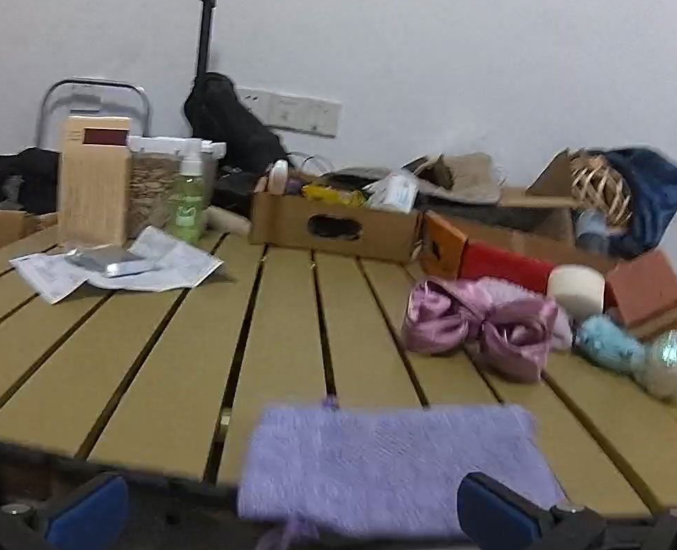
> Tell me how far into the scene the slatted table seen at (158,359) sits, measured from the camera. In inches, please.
12.0 in
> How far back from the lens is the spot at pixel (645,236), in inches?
43.7 in
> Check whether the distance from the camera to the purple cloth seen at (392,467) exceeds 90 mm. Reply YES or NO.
YES
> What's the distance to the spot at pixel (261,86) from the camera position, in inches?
46.6 in
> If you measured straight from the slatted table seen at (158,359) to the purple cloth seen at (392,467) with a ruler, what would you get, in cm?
17.3 cm
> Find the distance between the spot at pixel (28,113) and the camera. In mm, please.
1126 mm
